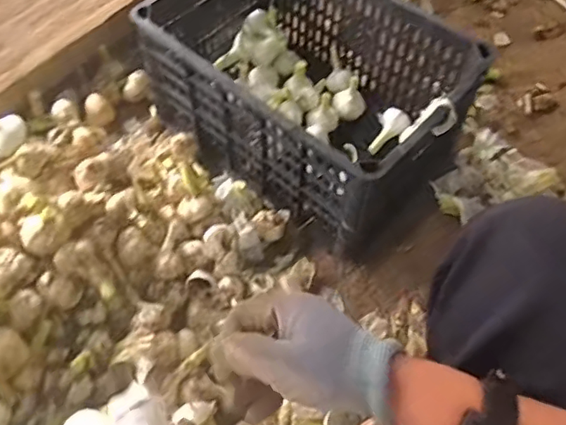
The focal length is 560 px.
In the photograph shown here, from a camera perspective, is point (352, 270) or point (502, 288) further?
point (352, 270)

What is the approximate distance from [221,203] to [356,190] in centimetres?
24.4

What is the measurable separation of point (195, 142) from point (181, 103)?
0.07 metres

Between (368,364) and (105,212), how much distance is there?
52.0 cm

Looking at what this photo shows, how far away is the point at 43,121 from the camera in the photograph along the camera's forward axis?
932 millimetres

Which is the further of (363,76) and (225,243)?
(363,76)

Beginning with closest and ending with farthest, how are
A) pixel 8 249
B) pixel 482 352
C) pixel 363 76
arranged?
pixel 482 352, pixel 8 249, pixel 363 76

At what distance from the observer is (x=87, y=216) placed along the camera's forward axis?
748mm

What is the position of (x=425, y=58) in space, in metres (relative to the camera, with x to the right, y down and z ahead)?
(0.219, -0.237, 0.851)

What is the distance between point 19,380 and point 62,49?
537 millimetres

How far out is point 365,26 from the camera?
0.89 m

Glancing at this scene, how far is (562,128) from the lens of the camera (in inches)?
39.43

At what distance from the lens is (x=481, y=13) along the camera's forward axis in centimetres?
115.9

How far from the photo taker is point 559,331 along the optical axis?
406 mm

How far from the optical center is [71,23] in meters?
0.97

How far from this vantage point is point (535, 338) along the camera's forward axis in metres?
0.41

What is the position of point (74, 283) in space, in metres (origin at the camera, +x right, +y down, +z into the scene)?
(-0.266, 0.090, 0.724)

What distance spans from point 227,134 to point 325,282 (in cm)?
26.7

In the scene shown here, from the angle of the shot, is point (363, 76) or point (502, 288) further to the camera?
point (363, 76)

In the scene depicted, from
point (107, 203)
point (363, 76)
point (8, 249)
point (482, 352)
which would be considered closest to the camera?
point (482, 352)

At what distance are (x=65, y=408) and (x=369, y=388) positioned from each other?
1.552 feet

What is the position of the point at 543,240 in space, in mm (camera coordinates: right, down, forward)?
(197, 21, 430)

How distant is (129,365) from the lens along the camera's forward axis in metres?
0.71
